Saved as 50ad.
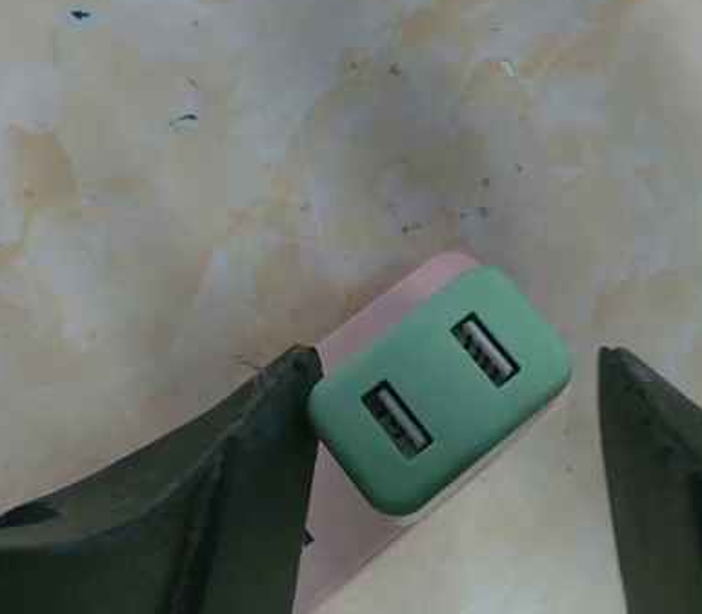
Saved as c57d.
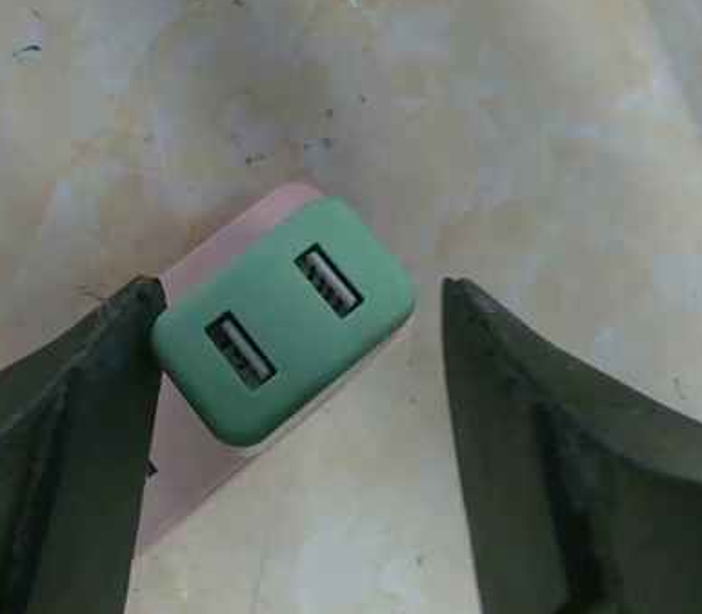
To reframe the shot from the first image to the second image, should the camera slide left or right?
Right.
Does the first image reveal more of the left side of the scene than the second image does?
Yes.
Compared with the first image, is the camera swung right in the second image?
Yes.
